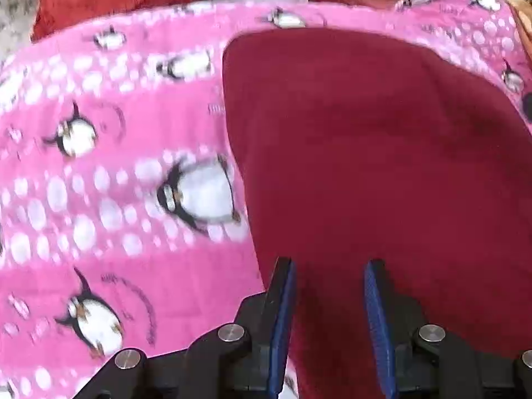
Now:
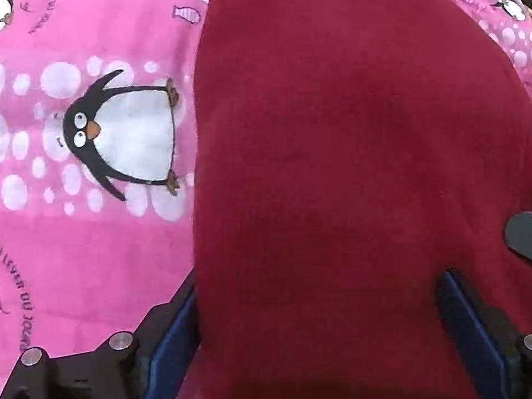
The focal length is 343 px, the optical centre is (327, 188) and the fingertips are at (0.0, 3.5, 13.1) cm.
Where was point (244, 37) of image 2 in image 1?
[253, 118]
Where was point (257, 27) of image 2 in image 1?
[259, 110]
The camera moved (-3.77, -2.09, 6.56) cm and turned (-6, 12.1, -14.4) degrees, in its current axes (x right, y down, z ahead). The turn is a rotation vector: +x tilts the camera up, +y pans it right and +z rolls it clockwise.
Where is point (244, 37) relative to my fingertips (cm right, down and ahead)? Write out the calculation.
Same point in image 1: (253, 118)
Lens distortion: too large to triangulate
Depth ≈ 11.4 cm
Right of the camera ≈ -3.1 cm
Down from the camera ≈ -5.5 cm
From the fingertips = (right, down, depth) - fingertips = (-3.1, -5.5, 11.4) - (0.0, 3.5, 13.1) = (-3.1, -9.0, -1.7) cm
Between the fingers? no
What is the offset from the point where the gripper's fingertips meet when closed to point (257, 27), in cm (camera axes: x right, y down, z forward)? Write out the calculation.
Same point in image 1: (259, 110)
Lens distortion: too large to triangulate
Depth ≈ 11.4 cm
Right of the camera ≈ -2.6 cm
Down from the camera ≈ -5.9 cm
From the fingertips = (right, down, depth) - fingertips = (-2.6, -5.9, 11.4) - (0.0, 3.5, 13.1) = (-2.6, -9.4, -1.7) cm
Between the fingers? no
